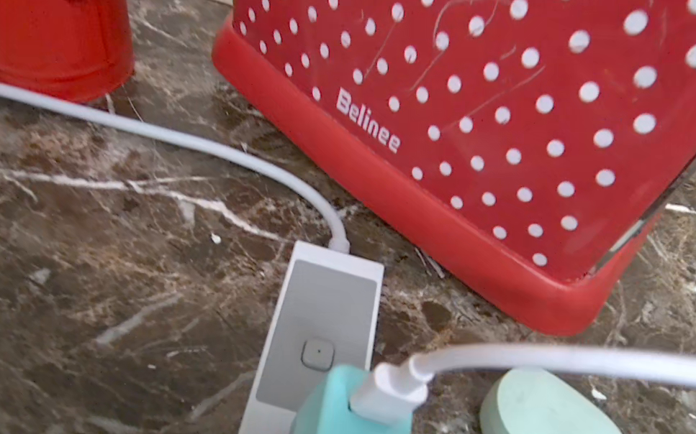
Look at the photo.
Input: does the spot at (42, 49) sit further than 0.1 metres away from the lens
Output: Yes
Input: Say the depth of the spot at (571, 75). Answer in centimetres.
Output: 19 centimetres
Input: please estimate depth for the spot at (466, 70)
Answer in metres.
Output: 0.21 metres
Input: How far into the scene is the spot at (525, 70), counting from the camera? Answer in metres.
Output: 0.20 metres
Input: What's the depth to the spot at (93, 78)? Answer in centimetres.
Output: 29 centimetres
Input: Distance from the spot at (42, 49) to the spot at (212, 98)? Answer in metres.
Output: 0.10 metres
